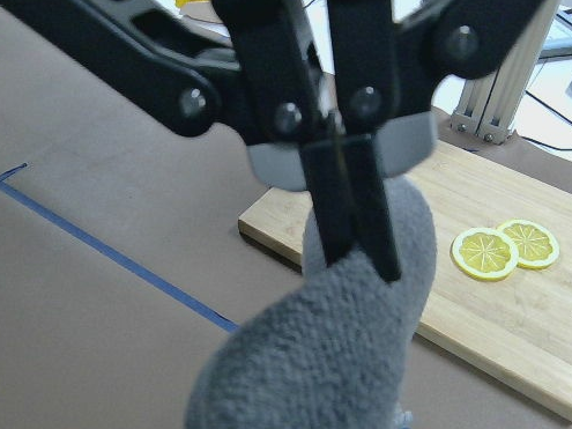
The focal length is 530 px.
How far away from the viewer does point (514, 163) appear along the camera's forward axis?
0.61m

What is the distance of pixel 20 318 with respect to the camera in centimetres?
44.9

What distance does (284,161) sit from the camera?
5.14 inches

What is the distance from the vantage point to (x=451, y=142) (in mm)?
627

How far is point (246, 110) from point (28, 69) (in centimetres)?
70.9

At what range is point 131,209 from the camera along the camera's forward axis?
543mm

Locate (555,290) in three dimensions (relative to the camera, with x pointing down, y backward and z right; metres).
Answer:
(0.067, -0.465, 0.235)

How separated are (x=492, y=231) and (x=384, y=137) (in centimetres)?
41.4

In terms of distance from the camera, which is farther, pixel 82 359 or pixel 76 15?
pixel 82 359

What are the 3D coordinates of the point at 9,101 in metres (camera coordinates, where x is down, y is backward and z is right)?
(-0.142, -0.673, -0.347)

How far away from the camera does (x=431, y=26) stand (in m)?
0.11

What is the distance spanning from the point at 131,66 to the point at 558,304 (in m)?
0.44

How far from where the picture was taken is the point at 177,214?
0.54m

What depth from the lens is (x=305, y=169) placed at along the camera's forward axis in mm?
130

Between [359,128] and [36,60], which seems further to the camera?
[36,60]

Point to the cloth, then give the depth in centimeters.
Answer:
(318, 389), 13.1 centimeters

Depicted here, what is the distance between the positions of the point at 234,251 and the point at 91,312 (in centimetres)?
13.7

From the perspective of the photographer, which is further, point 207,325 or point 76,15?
point 207,325
